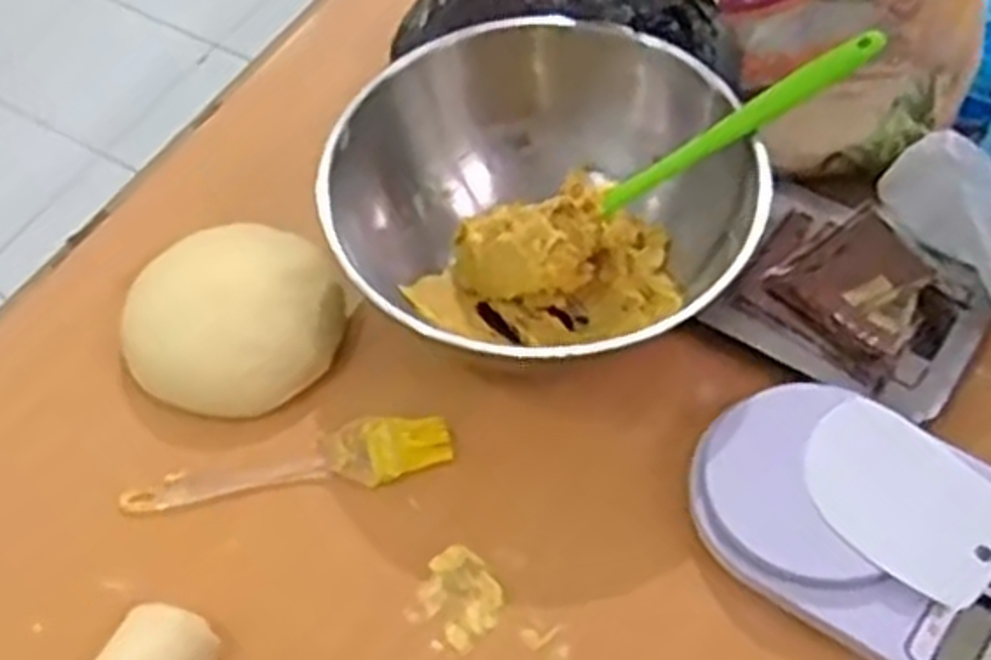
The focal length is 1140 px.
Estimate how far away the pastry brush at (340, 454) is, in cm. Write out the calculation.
Edge pixels: (124, 493), (452, 454)
Actual span across the view ≈ 20.4 cm
Span in pixels = √((452 − 124)² + (493 − 454)²) = 330 px
Depth = focal length × actual span / span in pixels = 1140 × 20.4 / 330 = 70.5 cm
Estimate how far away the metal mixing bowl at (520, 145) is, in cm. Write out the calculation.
Edge pixels: (315, 187), (774, 187)
Actual span across the view ≈ 28.6 cm
Span in pixels = 774 − 315 = 459 px
Depth = focal length × actual span / span in pixels = 1140 × 28.6 / 459 = 71.0 cm
